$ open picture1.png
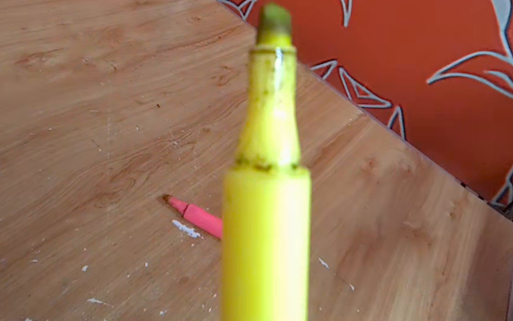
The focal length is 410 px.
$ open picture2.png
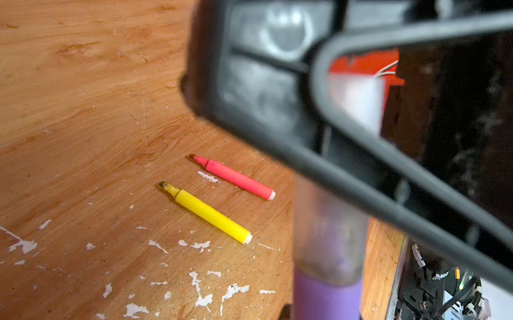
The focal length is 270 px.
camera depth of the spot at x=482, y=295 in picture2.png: 396 mm
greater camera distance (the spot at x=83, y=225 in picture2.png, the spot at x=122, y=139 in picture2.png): The spot at x=122, y=139 in picture2.png
